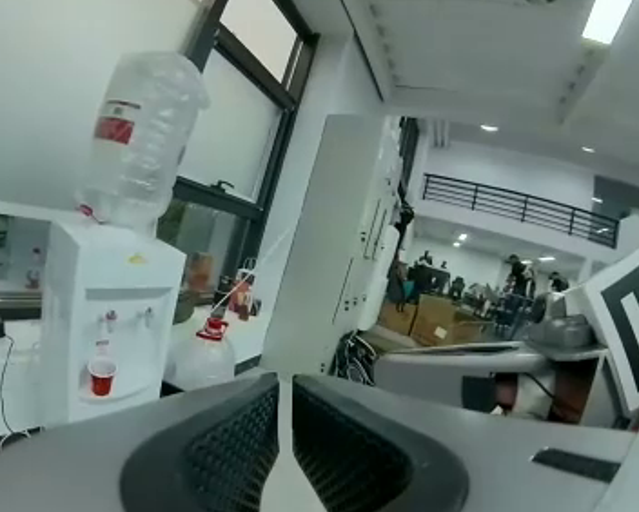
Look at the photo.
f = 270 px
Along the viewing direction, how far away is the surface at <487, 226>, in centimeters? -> 719cm
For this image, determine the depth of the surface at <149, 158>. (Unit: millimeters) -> 571mm
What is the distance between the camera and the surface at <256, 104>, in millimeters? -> 1640mm
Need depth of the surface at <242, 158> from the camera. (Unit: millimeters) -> 1684mm
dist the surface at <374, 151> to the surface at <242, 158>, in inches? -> 34in
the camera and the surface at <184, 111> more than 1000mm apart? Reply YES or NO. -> NO
